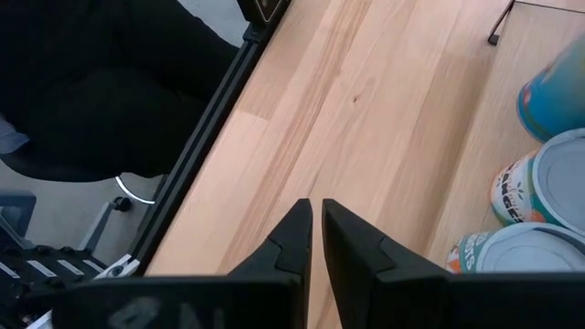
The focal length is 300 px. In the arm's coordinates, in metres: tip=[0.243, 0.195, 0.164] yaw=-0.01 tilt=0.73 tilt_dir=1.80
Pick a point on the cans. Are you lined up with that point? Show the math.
Cans: pixel (548, 174)
Going straight down, the gripper lands at: (343, 248)
Gap right in the image ≈ 0.125 m
Gap up in the image ≈ 0.033 m
Image right, in the arm's axes = (cos(yaw), sin(yaw)) = (cos(-0.01), sin(-0.01)) = (1.000, -0.010)
Image up, in the arm's axes = (-sin(yaw), cos(yaw)) = (0.010, 1.000)
Move = gap right × image right + gap up × image up = 0.125 × (1.000, -0.010) + 0.033 × (0.010, 1.000) = (0.125, 0.032) m
New position = tip + move = (0.243, 0.195) + (0.125, 0.032) = (0.368, 0.227) m
Length of the move = √(0.125² + 0.032²) = 0.129 m
Lined up (within 0.02 m)? 0.129 ≥ 0.02, so no
